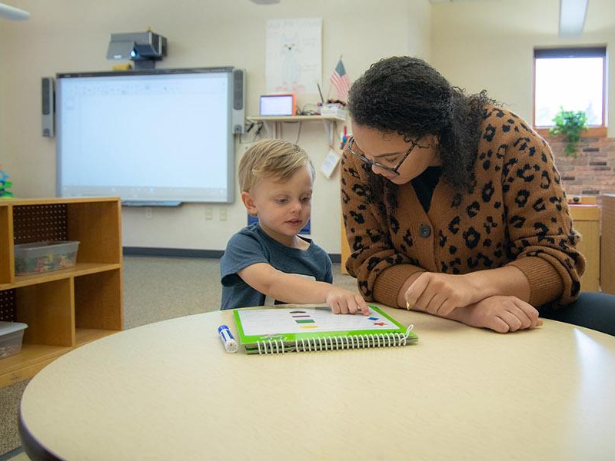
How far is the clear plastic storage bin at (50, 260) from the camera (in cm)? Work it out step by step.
Opposite edges: (14, 260), (77, 253)
Actual size ~ 28.1 cm
Apparent size = sqrt((77 - 14)**2 + (260 - 253)**2) = 63 px
Focal length ~ 670 px
Distance = focal length * actual size / apparent size = 670 * 28.1 / 63 = 298.8 cm
